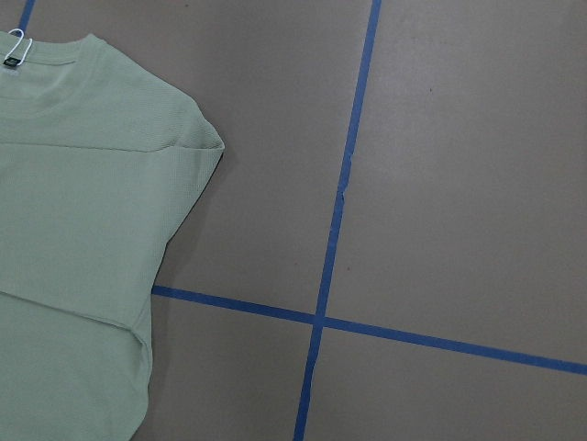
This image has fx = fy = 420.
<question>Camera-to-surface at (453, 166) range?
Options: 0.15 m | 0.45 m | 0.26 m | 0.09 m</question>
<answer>0.45 m</answer>
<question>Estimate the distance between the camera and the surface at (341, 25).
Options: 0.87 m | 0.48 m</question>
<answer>0.48 m</answer>
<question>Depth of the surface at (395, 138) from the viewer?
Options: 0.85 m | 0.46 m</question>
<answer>0.46 m</answer>
